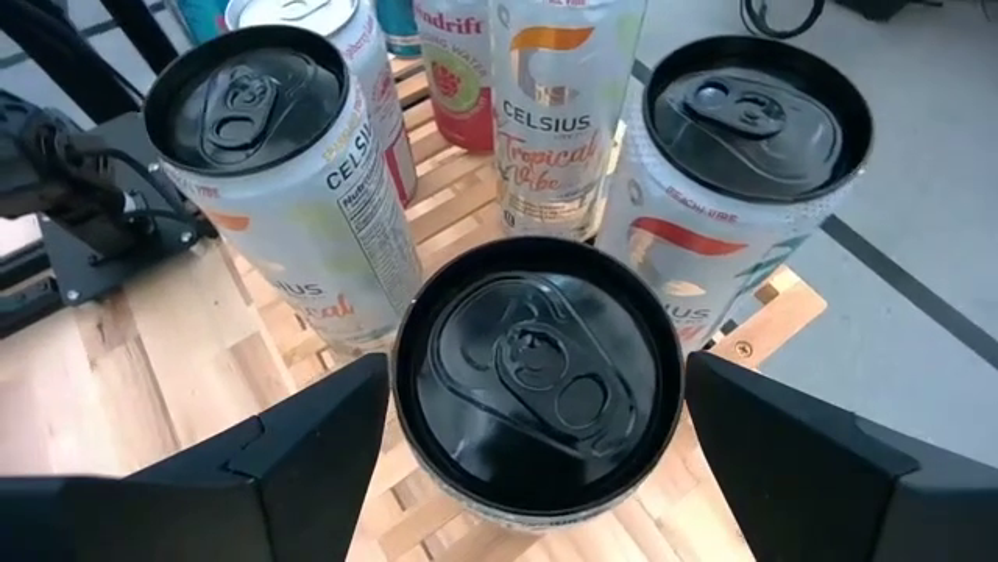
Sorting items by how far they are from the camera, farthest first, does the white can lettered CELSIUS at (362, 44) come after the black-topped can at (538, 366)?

no

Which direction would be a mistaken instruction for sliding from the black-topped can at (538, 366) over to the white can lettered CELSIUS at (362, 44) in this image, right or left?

right

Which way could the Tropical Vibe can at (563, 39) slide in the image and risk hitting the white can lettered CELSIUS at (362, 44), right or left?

left

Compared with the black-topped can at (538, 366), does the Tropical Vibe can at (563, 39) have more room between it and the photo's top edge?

no

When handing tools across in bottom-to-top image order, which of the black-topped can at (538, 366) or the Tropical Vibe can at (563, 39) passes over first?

the black-topped can

